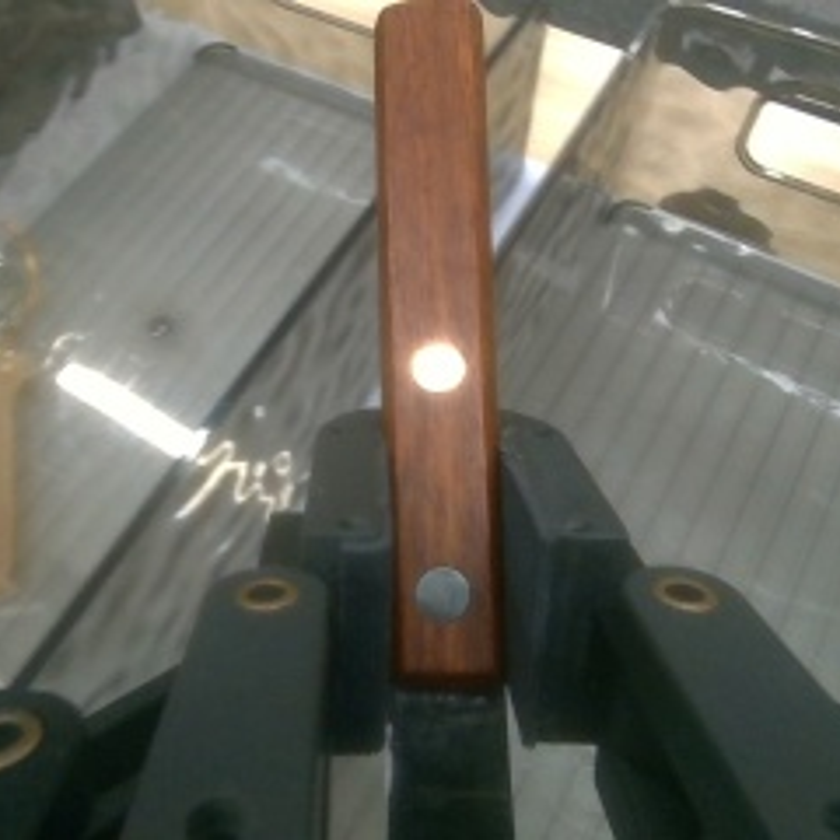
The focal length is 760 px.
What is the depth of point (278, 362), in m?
0.169
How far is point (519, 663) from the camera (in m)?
0.078
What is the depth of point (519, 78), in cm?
23.4
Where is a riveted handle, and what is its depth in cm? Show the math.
Position in the image: (432, 264)
Opposite edges: (383, 346), (492, 343)
Apparent span = √((492 - 383)² + (346 - 343)²) = 109 px
Real span ≈ 1.3 cm
Depth = focal length · real span / apparent span = 760 · 1.3 / 109 = 9.1 cm
